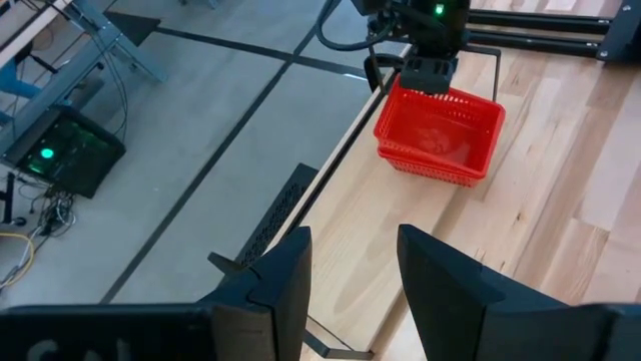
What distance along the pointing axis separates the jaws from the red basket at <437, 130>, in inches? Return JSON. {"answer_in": 16.3}
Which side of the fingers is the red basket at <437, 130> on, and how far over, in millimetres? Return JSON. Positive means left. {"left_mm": -168}
